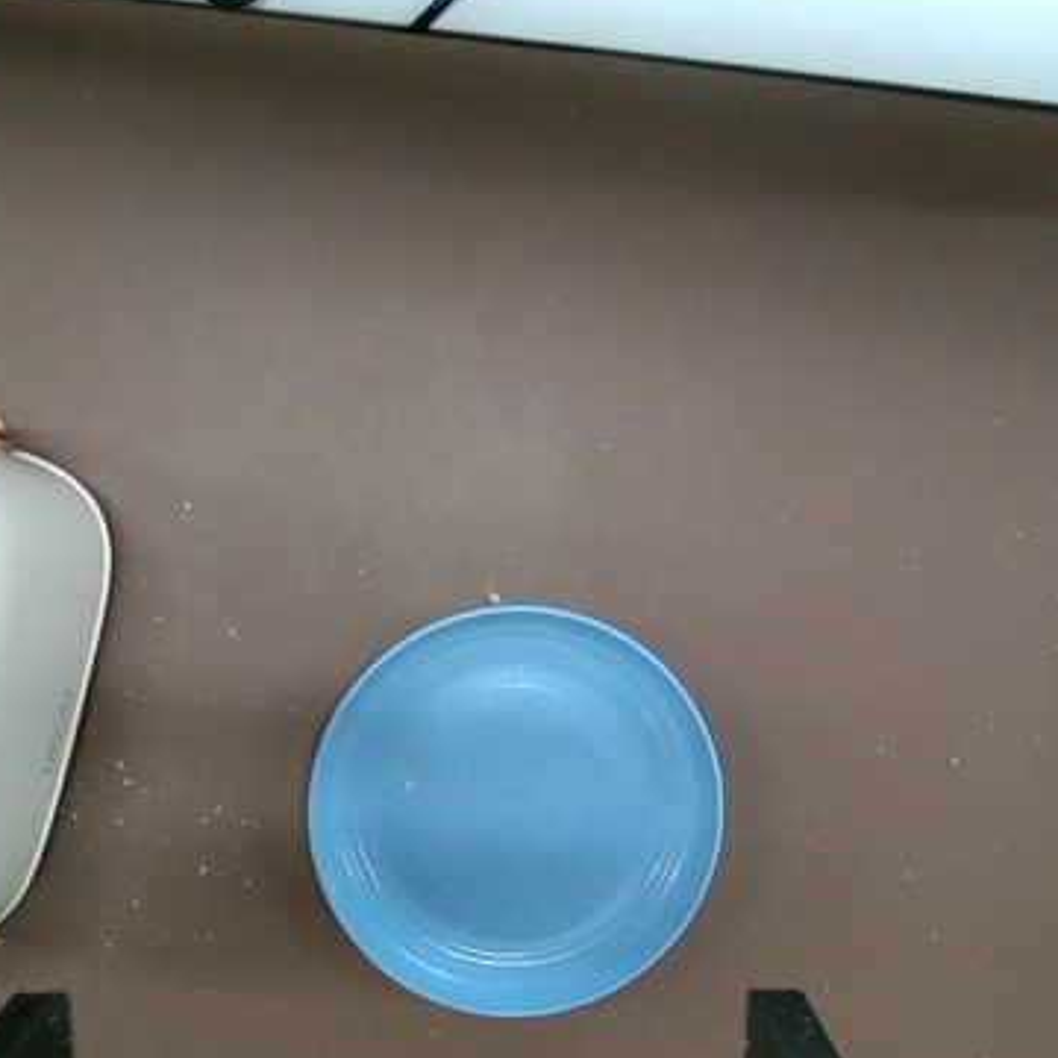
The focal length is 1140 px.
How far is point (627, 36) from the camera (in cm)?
55.7
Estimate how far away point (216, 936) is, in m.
0.56
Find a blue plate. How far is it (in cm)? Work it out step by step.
Pixel: (518, 789)
Edge pixels: (310, 811), (721, 811)
Span in pixels = 721 − 310 = 411 px
True span ≈ 19.8 cm
Distance = focal length × true span ÷ span in pixels = 1140 × 19.8 ÷ 411 = 54.9 cm
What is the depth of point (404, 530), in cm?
56.0
